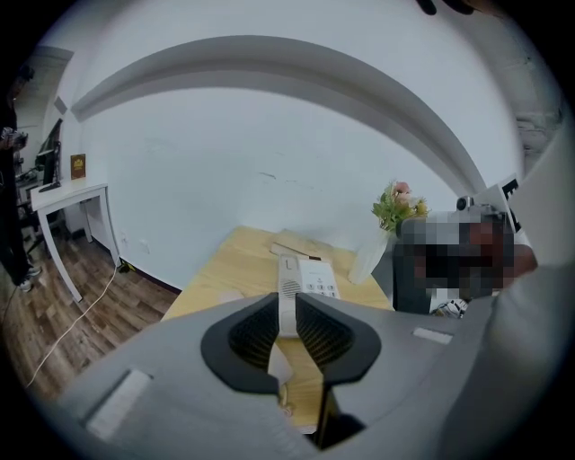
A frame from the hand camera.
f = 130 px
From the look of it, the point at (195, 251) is 70.4 cm from the camera.
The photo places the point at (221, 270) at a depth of 35.1 cm.
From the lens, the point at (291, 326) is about 24.0 cm away.
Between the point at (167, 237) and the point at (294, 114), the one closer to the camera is the point at (294, 114).
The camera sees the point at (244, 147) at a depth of 51.1 cm.
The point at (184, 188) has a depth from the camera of 57.0 cm.
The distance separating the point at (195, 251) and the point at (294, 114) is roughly 86.4 cm.
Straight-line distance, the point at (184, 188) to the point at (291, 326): 74.0 cm.
